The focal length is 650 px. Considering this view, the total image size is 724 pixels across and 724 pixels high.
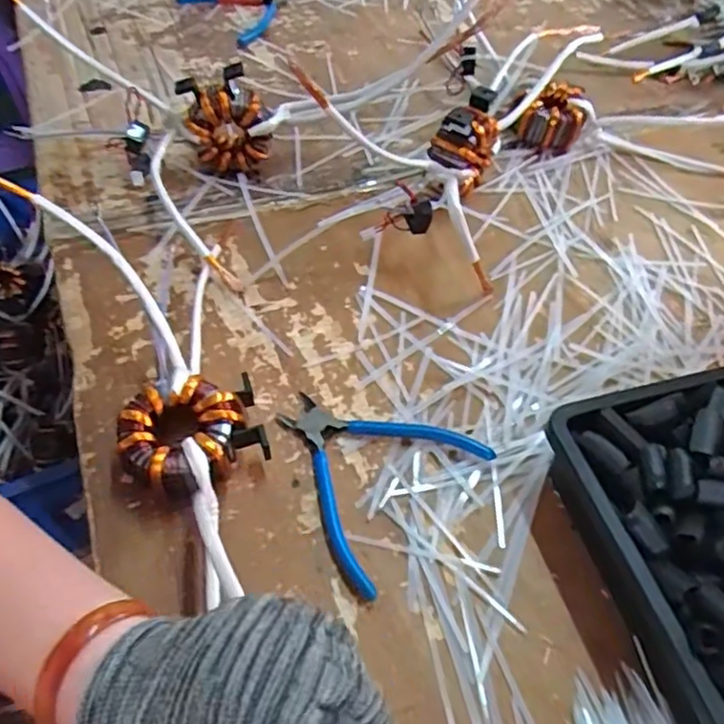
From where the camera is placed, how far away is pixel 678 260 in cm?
59.8

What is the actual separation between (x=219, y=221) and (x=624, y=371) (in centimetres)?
37.8

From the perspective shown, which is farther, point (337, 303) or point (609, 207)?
point (609, 207)

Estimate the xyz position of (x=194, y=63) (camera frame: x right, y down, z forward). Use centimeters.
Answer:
(-20.5, -36.6, 78.4)

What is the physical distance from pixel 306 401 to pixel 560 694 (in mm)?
253

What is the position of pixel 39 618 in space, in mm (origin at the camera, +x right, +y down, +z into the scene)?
(-155, 123, 313)

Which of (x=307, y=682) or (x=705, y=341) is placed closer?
(x=307, y=682)

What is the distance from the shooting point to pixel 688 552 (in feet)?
1.214

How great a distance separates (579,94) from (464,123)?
8.06 inches

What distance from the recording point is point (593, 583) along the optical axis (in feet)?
1.374

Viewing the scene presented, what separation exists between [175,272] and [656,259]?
43.8 centimetres

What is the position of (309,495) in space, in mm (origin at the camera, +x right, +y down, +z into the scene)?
(-36, 91, 445)

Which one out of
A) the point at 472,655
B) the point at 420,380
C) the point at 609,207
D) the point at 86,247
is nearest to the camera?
the point at 472,655

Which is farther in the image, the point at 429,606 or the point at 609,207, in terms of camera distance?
the point at 609,207

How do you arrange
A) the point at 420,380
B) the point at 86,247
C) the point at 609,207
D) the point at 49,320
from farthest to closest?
1. the point at 49,320
2. the point at 609,207
3. the point at 86,247
4. the point at 420,380

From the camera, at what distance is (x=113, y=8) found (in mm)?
813

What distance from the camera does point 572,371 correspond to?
515mm

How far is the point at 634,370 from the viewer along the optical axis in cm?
51.4

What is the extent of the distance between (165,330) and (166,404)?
0.191ft

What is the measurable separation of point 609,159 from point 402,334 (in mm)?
339

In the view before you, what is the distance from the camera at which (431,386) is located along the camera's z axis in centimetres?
50.0

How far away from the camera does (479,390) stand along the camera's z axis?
0.498 m

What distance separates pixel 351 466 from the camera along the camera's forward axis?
46.2cm
